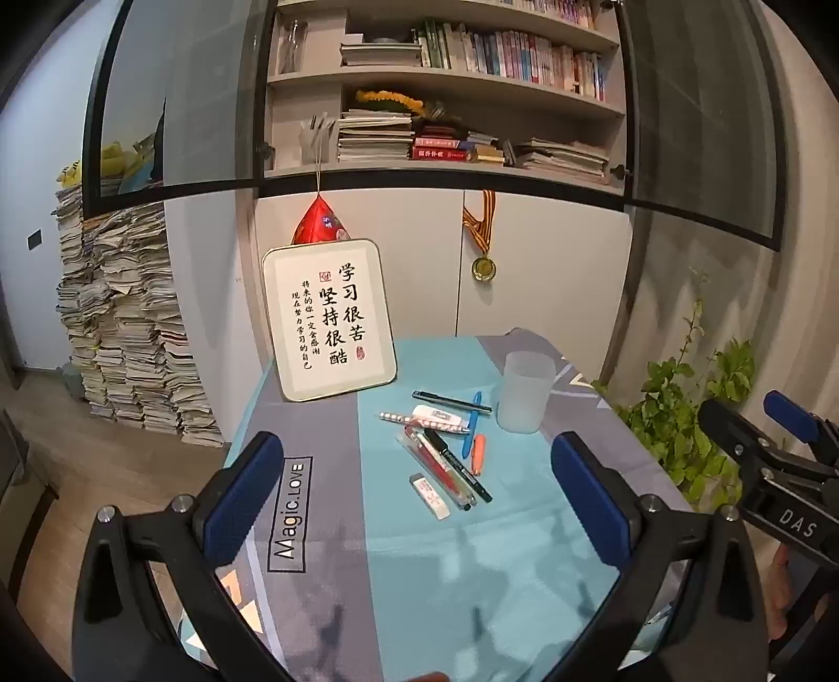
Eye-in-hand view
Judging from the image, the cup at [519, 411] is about 115 millimetres long.
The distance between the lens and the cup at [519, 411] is 404 millimetres.
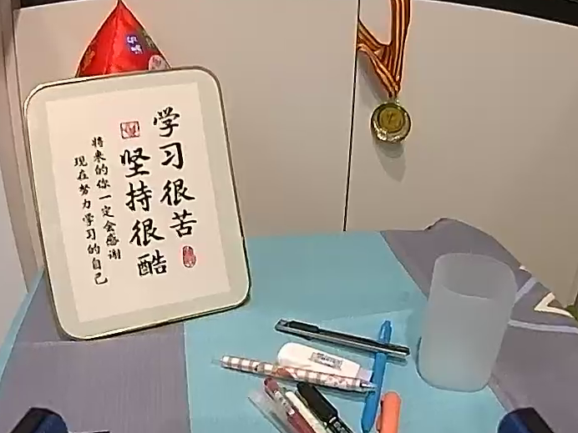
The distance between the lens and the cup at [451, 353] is 388 millimetres.
